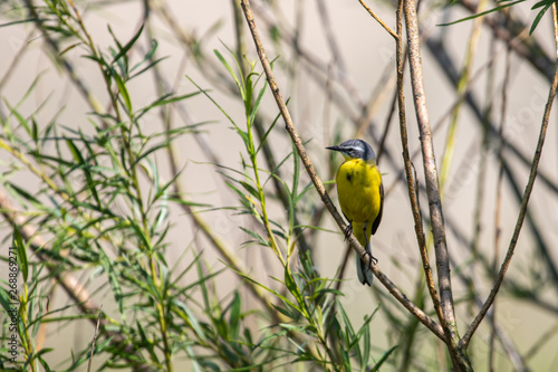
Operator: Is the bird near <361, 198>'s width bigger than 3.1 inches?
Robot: No.
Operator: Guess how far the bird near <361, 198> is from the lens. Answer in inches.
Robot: 33.4 inches.
